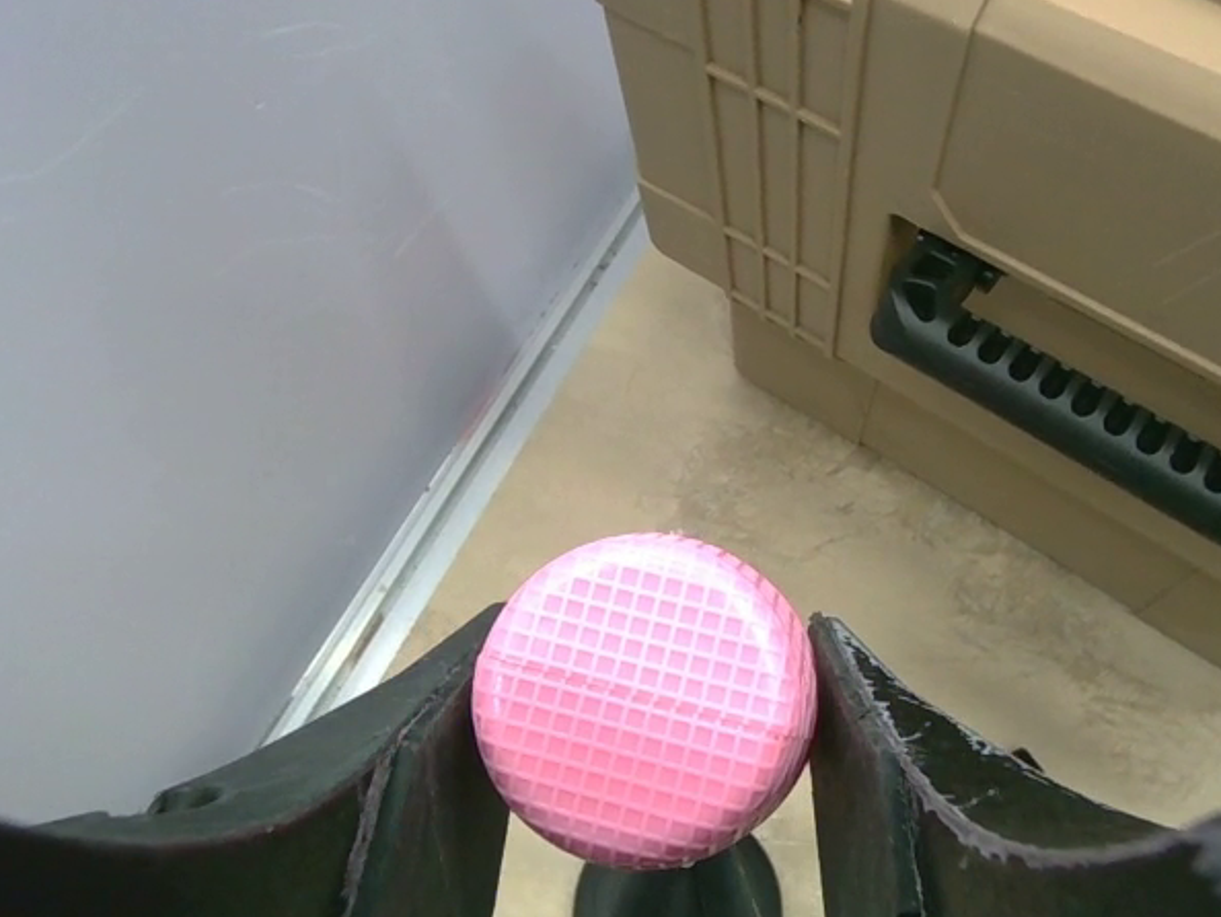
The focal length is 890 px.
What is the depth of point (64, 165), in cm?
32.4
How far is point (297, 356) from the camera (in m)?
0.467
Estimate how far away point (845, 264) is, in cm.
32.8
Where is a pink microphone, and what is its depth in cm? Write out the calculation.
Location: (646, 679)
Opposite edges: (644, 533), (644, 868)
Span in the image = 868 - 533 = 335 px
Actual span ≈ 4.1 cm
Depth = focal length * actual span / span in the image = 890 * 4.1 / 335 = 10.9 cm
